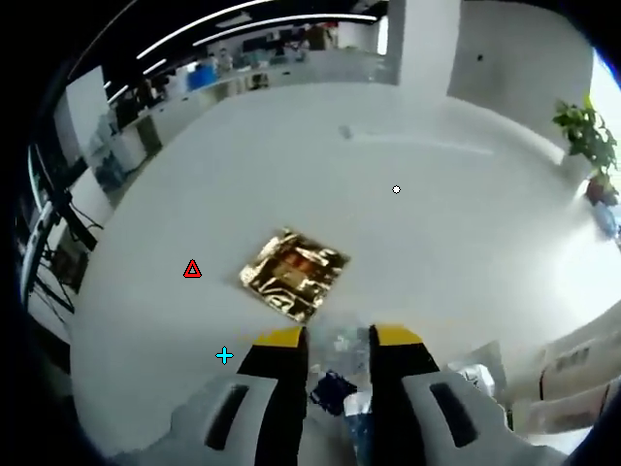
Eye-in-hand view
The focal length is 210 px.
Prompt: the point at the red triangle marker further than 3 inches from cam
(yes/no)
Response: yes

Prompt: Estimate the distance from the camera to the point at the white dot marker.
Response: 8.2 inches

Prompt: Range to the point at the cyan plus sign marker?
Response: 4.3 inches

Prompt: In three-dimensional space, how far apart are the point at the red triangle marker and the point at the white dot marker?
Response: 8.5 inches

